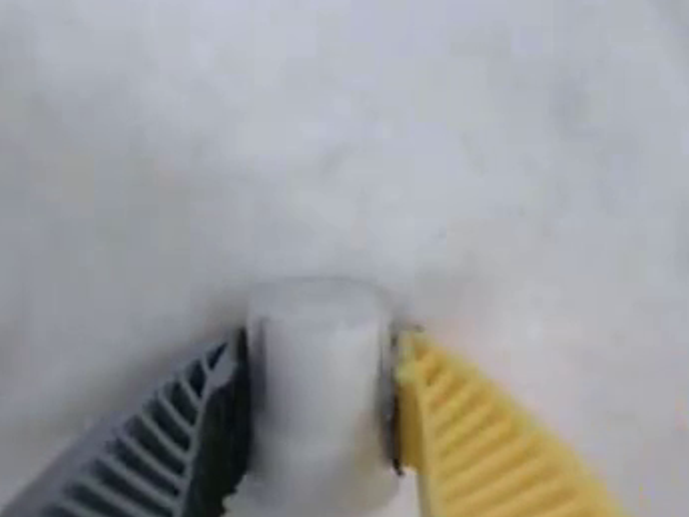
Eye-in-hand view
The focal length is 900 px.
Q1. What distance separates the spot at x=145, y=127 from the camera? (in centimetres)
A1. ~13.1 cm

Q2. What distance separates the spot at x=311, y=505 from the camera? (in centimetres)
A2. ~13.0 cm

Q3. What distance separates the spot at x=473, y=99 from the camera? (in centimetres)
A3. ~13.1 cm

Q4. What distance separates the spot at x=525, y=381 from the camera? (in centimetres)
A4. ~14.7 cm

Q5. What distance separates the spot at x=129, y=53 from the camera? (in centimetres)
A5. ~12.8 cm

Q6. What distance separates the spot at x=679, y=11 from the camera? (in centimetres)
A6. ~12.7 cm

